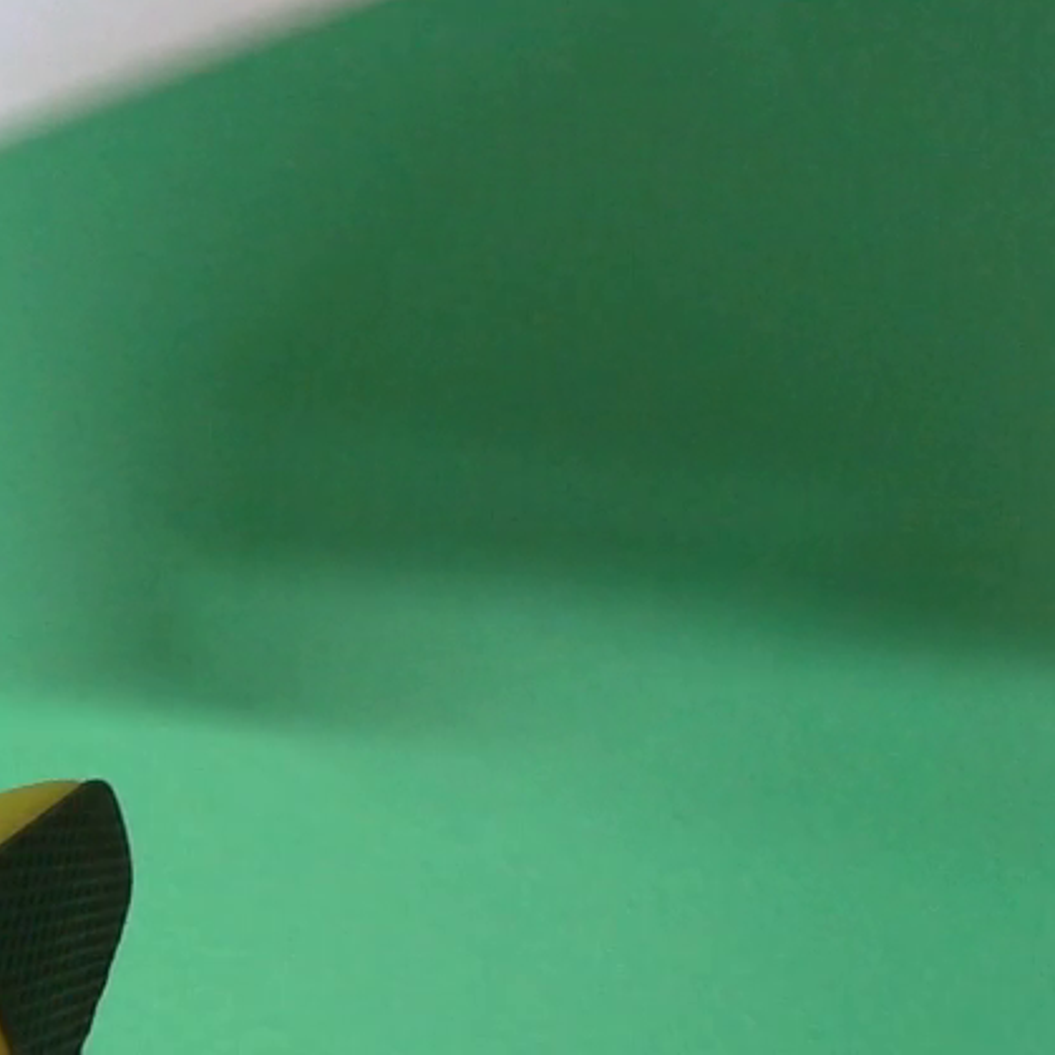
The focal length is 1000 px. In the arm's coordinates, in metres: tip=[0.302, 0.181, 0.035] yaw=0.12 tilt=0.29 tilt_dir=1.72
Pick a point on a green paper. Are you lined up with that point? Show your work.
Green paper: at (603, 449)
Spot straight below the gripper: (597, 715)
Error right in the image ≈ 0.001 m
Error up in the image ≈ 0.032 m
Image right, in the arm's axes = (cos(yaw), sin(yaw)) = (cos(0.12), sin(0.12)) = (0.993, 0.120)
Image up, in the arm's axes = (-sin(yaw), cos(yaw)) = (-0.120, 0.993)
Move = error right × image right + error up × image up = 0.001 × (0.993, 0.120) + 0.032 × (-0.120, 0.993) = (-0.003, 0.032) m
Target = tip + move = (0.302, 0.181) + (-0.003, 0.032) = (0.299, 0.213) m
Distance to move = √((-0.003)² + 0.032²) = 0.032 m
Lined up (within 0.02 m)? 0.032 ≥ 0.02, so no
